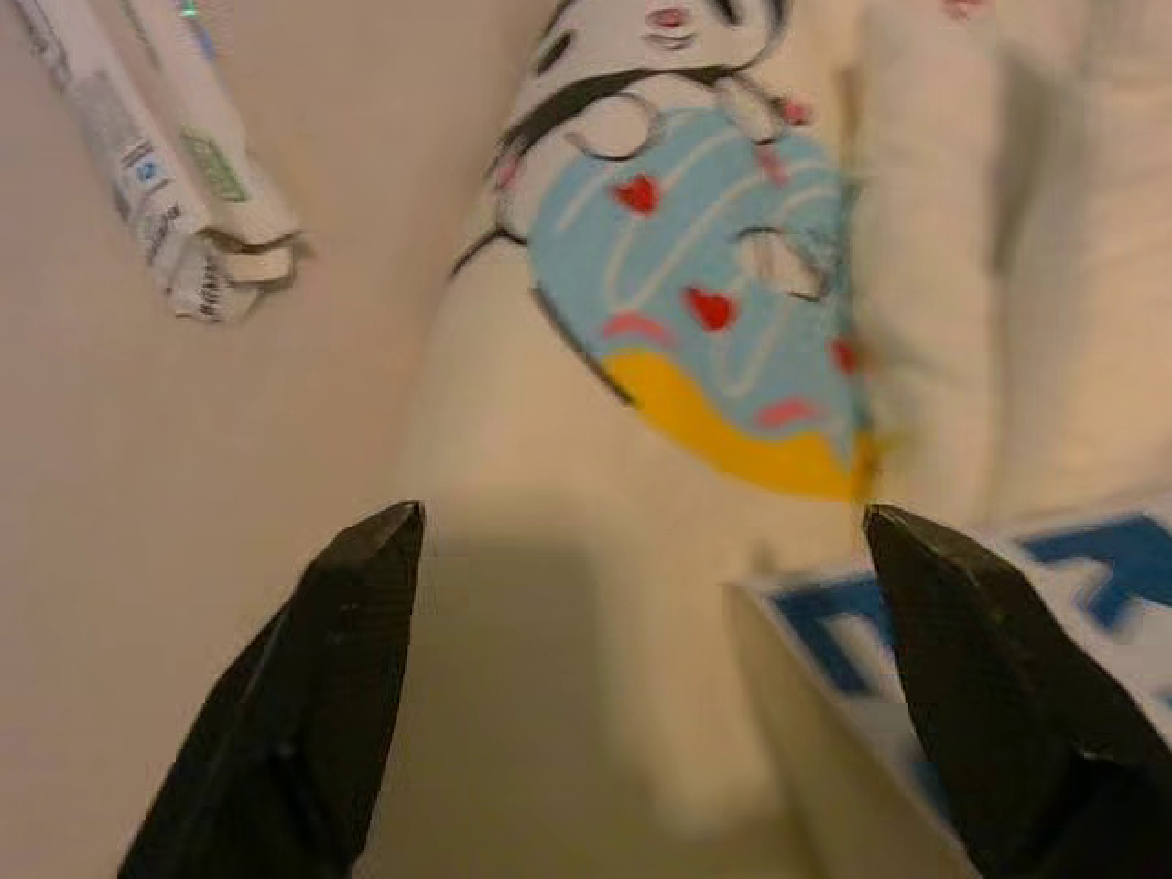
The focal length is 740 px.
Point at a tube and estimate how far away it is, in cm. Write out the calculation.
Location: (156, 165)
Endpoints: (101, 171), (232, 102)
Apparent size = √((232 - 101)² + (171 - 102)²) = 148 px
Actual size ≈ 4.1 cm
Depth = focal length · actual size / apparent size = 740 · 4.1 / 148 = 20.5 cm
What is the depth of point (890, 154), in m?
0.222
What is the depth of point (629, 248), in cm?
17.4
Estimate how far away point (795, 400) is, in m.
0.180
